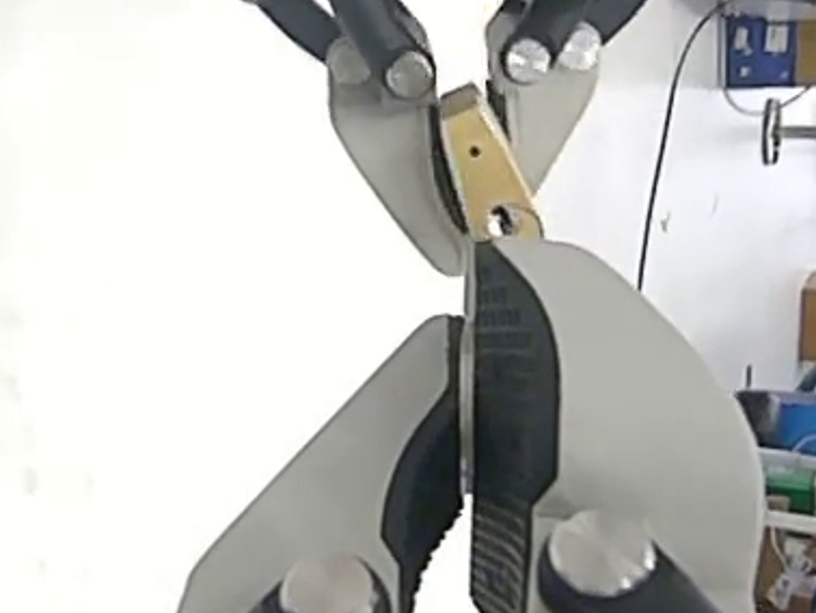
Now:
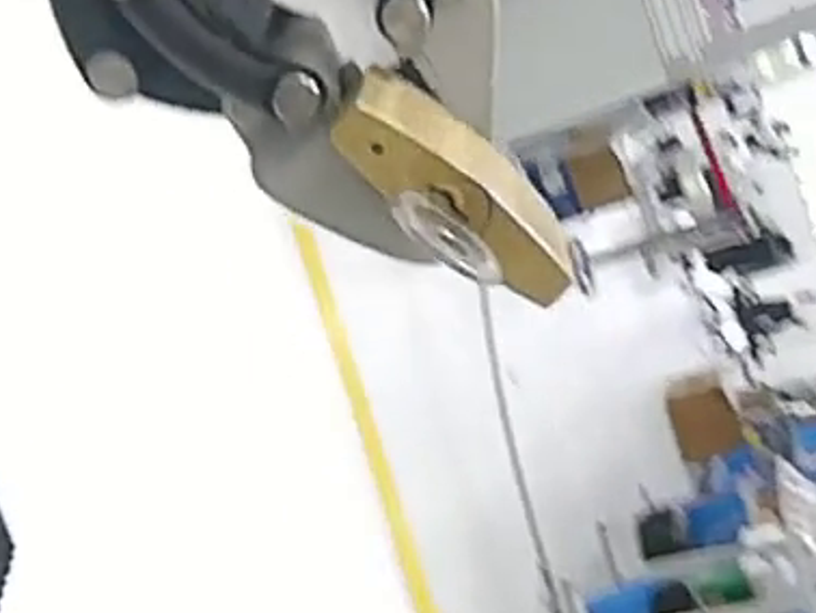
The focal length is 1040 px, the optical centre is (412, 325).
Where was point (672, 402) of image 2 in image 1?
[809, 294]
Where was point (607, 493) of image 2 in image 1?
[713, 360]
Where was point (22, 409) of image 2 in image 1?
[229, 225]
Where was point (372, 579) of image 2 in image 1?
hidden
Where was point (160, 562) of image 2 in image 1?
[308, 390]
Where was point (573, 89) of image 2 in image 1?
out of view
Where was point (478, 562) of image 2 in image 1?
hidden
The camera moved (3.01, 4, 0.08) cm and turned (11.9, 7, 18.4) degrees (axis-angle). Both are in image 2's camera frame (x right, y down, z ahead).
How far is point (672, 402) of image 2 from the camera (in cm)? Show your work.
In image 1: (809, 294)
Lens distortion: small
With the camera's turn undone = (809, 294) rotated by (-11.9, -7, -18.4) degrees = (677, 405)
Disparity in x = 677 - 672 = 5 px, too small to triangulate
Estimated depth ≈ 585.5 cm
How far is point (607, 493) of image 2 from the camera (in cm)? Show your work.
In image 1: (713, 360)
Lens distortion: small
With the camera's turn undone = (713, 360) rotated by (-11.9, -7, -18.4) degrees = (616, 496)
Disparity in x = 616 - 607 = 9 px, too small to triangulate
Estimated depth ≈ 423.0 cm
